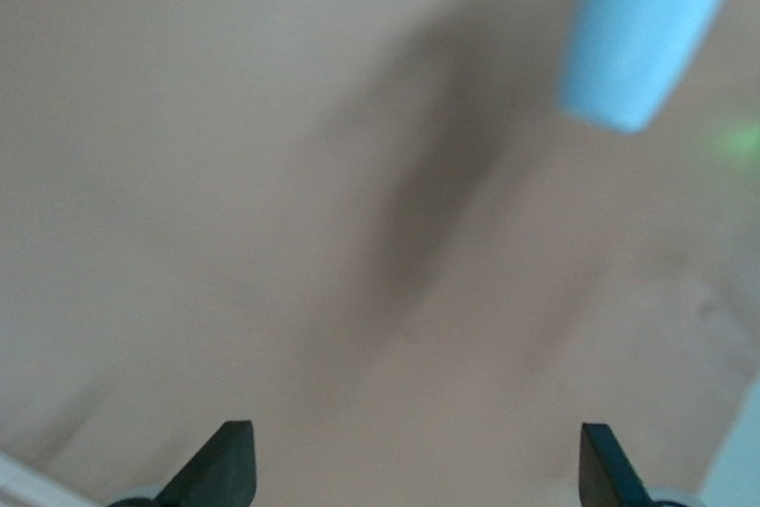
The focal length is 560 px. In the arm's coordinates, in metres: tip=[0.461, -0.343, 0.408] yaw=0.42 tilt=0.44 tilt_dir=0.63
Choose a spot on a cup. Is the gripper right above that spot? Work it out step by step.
Cup: pixel (647, 20)
Going straight down, the gripper lands at: (263, 316)
Offset right in the picture ≈ 0.215 m
Offset up in the picture ≈ 0.209 m
Picture right, in the arm's axes = (cos(yaw), sin(yaw)) = (cos(0.42), sin(0.42)) = (0.913, 0.408)
Picture up, in the arm's axes = (-sin(yaw), cos(yaw)) = (-0.408, 0.913)
Move = offset right × picture right + offset up × picture up = 0.215 × (0.913, 0.408) + 0.209 × (-0.408, 0.913) = (0.111, 0.279) m
Goal = tip + move = (0.461, -0.343) + (0.111, 0.279) = (0.572, -0.064) m
Distance to move = √(0.111² + 0.279²) = 0.300 m
Lined up (within 0.02 m)? 0.300 ≥ 0.02, so no
